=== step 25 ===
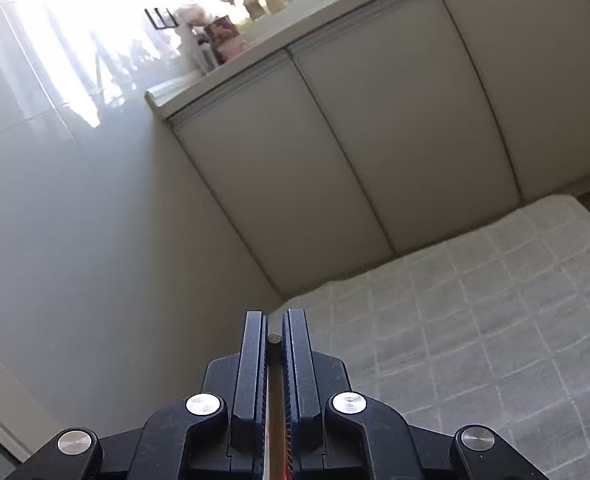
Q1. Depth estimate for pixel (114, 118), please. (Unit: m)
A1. 0.886 m

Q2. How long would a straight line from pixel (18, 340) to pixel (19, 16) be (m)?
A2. 0.674 m

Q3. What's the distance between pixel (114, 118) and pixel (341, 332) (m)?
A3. 0.706 m

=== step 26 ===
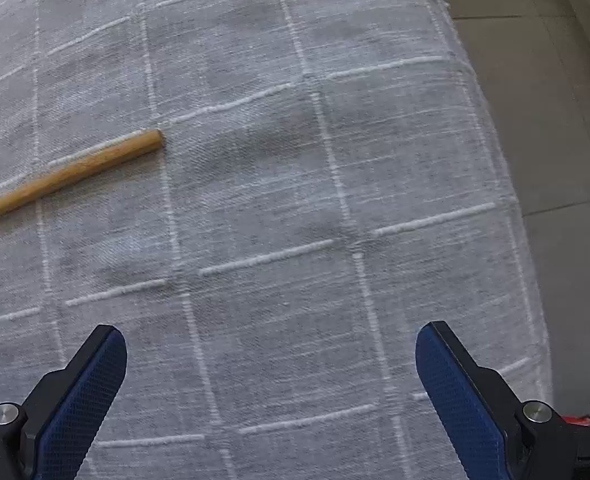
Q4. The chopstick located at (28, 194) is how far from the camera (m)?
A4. 0.176 m

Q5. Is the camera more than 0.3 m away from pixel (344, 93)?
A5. no

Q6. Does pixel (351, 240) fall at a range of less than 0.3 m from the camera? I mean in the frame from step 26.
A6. yes

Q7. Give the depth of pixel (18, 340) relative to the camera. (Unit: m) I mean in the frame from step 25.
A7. 0.542 m

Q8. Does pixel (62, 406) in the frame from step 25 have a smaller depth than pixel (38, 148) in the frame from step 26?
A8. no

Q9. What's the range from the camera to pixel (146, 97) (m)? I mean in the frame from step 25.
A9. 1.017 m

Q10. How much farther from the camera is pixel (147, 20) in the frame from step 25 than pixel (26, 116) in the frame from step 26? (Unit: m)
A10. 0.932 m

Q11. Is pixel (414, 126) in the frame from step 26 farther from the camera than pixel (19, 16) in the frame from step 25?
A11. no

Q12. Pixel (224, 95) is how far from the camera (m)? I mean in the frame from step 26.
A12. 0.173 m

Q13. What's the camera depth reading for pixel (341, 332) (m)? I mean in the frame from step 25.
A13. 0.628 m

